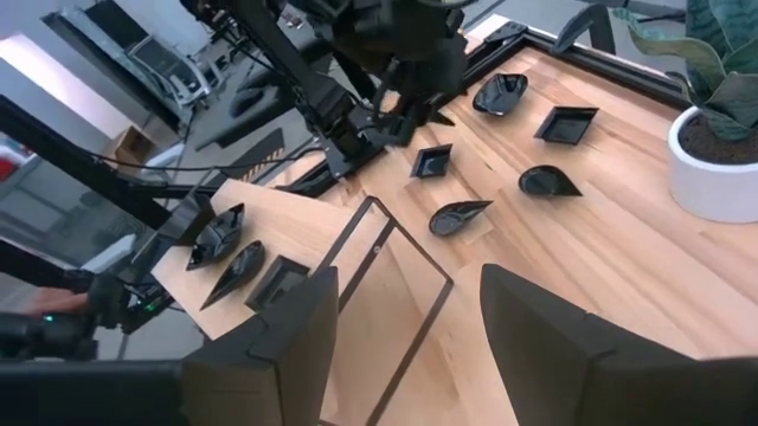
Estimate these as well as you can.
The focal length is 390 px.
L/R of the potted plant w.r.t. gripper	right
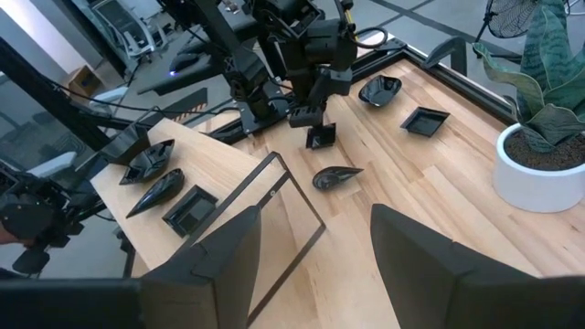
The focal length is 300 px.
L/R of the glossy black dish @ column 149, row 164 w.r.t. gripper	left
